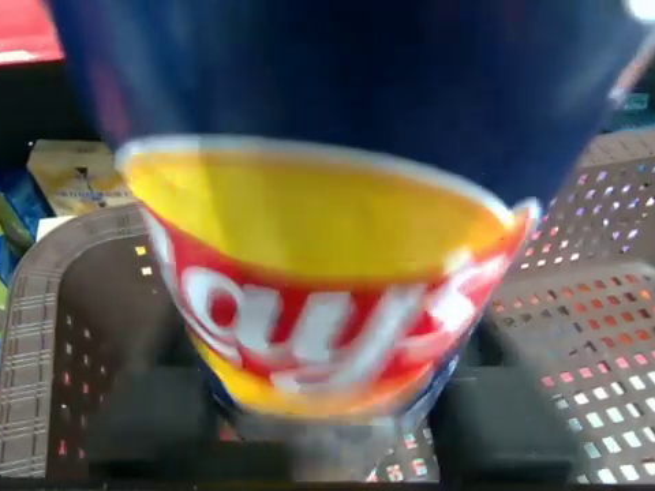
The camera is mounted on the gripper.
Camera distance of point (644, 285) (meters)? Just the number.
0.278

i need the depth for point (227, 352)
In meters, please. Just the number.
0.059

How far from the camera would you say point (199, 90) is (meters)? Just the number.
0.035

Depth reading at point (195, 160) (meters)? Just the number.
0.039

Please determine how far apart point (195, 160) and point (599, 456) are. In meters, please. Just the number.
0.248

